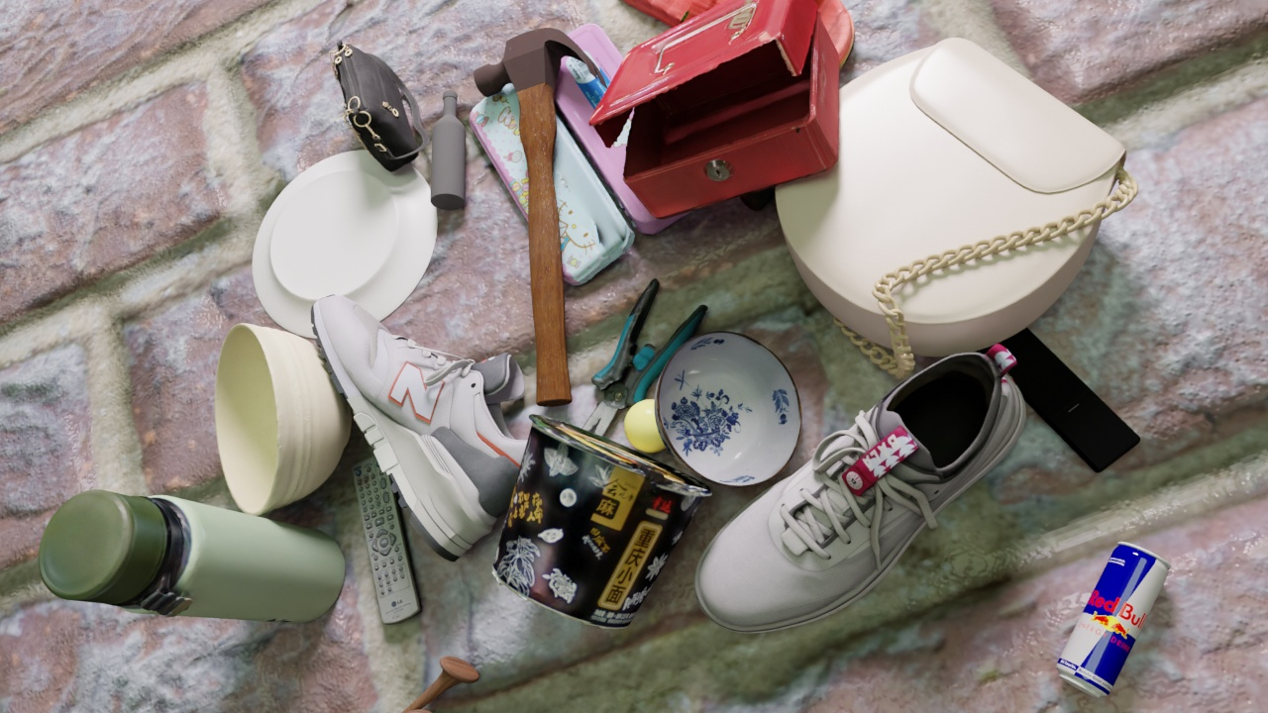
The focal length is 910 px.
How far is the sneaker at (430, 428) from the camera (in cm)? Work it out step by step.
Edge pixels: (321, 298), (464, 554)
Real size across the line of sight ≈ 23.1 cm
Apparent size = √((464 − 321)² + (554 − 298)²) = 293 px
Depth = focal length × real size / apparent size = 910 × 23.1 / 293 = 71.7 cm
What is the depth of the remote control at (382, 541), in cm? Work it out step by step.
Edge pixels: (368, 458), (401, 621)
Real size across the line of sight ≈ 13.3 cm
Apparent size = √((401 − 368)² + (621 − 458)²) = 166 px
Depth = focal length × real size / apparent size = 910 × 13.3 / 166 = 72.9 cm
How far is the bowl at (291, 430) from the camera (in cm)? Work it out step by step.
Edge pixels: (262, 326), (262, 514)
Real size across the line of sight ≈ 15.1 cm
Apparent size = 514 − 326 = 188 px
Depth = focal length × real size / apparent size = 910 × 15.1 / 188 = 73.1 cm
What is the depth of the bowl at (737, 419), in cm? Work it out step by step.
Edge pixels: (728, 331), (728, 486)
Real size across the line of sight ≈ 11.2 cm
Apparent size = 486 − 331 = 155 px
Depth = focal length × real size / apparent size = 910 × 11.2 / 155 = 65.8 cm
